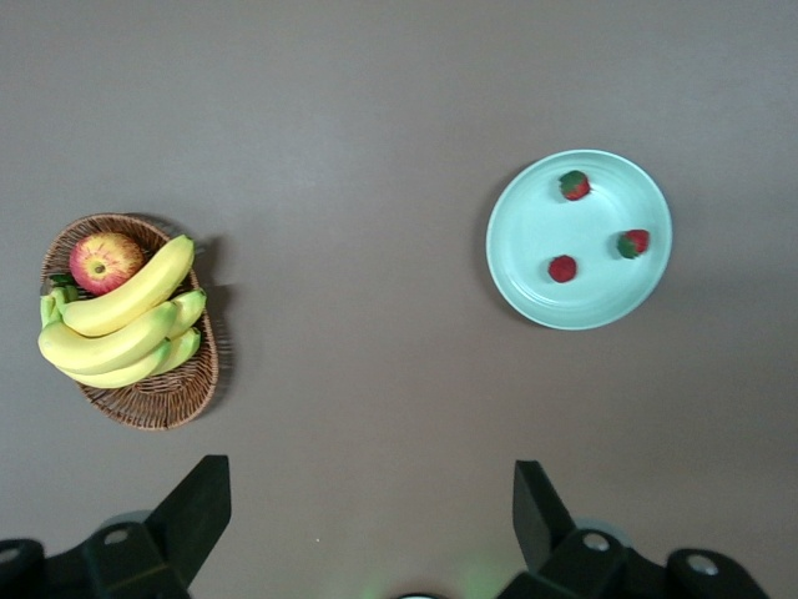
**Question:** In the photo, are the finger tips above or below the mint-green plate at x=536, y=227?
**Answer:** below

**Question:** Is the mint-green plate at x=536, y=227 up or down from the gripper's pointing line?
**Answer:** up

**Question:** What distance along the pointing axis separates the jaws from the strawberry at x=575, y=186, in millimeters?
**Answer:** 364 millimeters

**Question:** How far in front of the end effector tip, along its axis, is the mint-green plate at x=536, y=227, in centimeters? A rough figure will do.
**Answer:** 40 centimeters

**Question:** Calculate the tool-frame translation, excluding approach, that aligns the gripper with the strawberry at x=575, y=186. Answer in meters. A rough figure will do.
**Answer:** 0.19 meters right and 0.16 meters up

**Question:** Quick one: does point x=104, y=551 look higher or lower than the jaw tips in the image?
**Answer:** lower

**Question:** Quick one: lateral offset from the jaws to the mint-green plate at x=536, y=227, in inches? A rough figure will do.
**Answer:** 6 inches right

